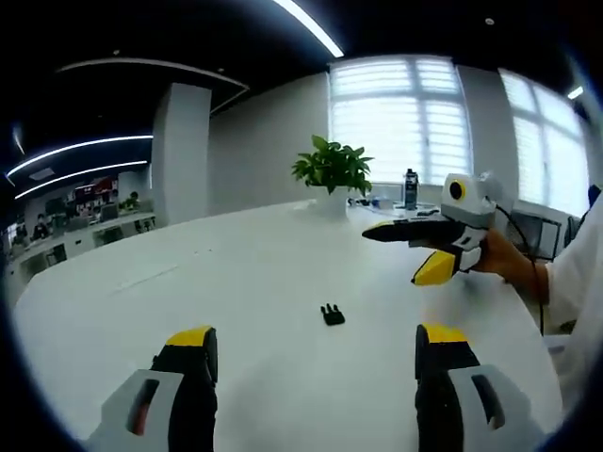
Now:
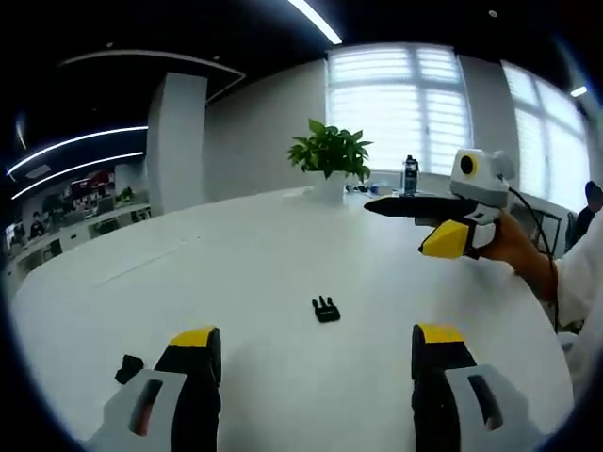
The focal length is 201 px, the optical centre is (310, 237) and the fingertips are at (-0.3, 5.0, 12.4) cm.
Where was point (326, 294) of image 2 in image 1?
[332, 302]
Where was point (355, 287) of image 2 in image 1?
[357, 296]
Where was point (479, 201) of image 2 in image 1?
[466, 223]
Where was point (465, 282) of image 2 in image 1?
[459, 292]
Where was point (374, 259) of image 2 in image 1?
[374, 271]
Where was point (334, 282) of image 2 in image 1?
[338, 291]
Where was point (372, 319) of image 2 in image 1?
[372, 323]
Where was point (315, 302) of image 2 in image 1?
[323, 309]
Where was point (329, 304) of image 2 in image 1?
[335, 310]
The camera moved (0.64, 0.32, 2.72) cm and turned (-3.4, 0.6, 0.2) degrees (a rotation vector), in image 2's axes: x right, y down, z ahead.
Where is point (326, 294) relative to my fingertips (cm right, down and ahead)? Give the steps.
Match in image 1: (332, 302)
Lens distortion: small
Corrected for the turn = (332, 302) rotated by (3.4, -0.6, -0.2) degrees = (330, 289)
Disparity in y = 289 - 294 = -5 px, too small to triangulate
Depth by eye: about 19.4 cm
Right of the camera = (x - centre x) * depth / focal length = (326 - 310) * 19.4 / 201 = 1.5 cm
Down from the camera = (y - centre y) * depth / focal length = (294 - 237) * 19.4 / 201 = 5.5 cm
Offset = (right, down, depth) - fingertips = (1.5, 5.5, 19.4) - (-0.3, 5.0, 12.4) = (1.8, 0.5, 7.0) cm
Between the fingers? no
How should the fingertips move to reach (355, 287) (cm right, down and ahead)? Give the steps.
Match in image 1: (357, 296)
Lens distortion: small
Corrected for the turn = (357, 296) rotated by (3.4, -0.6, -0.2) degrees = (354, 283)
Disparity in y = 283 - 287 = -4 px, too small to triangulate
Depth by eye: about 20.4 cm
Right of the camera: about 4.8 cm
Down from the camera: about 5.3 cm
Offset = (right, down, depth) - fingertips = (4.8, 5.3, 20.4) - (-0.3, 5.0, 12.4) = (5.1, 0.3, 8.0) cm
Between the fingers? no
